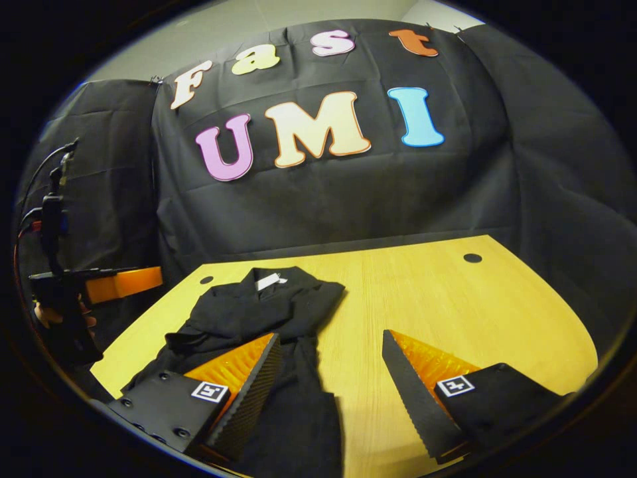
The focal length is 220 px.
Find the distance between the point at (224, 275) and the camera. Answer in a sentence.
The point at (224, 275) sits 707 mm from the camera.
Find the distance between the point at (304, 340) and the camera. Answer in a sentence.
The point at (304, 340) sits 330 mm from the camera.
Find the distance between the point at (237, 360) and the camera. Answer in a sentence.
The point at (237, 360) sits 97 mm from the camera.
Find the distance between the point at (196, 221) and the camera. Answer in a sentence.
The point at (196, 221) sits 958 mm from the camera.
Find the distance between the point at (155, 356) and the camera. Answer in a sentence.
The point at (155, 356) sits 311 mm from the camera.
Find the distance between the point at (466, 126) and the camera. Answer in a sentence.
The point at (466, 126) sits 597 mm from the camera.
